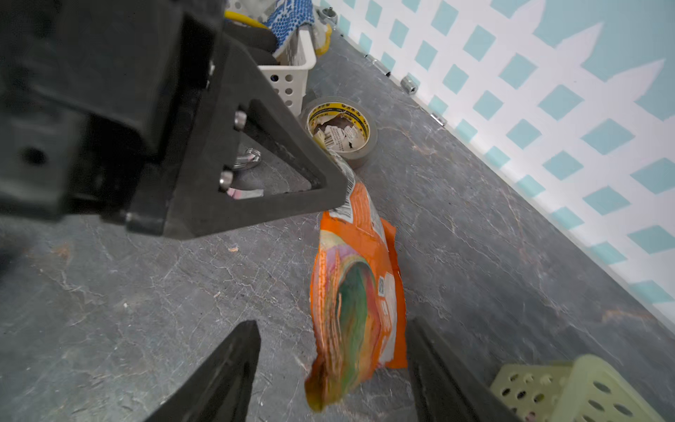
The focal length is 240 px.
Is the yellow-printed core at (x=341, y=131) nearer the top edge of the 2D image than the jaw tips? yes
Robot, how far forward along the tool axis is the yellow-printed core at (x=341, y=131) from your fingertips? approximately 9.6 inches
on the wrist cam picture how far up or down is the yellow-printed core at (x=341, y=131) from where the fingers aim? up: 1.3 inches
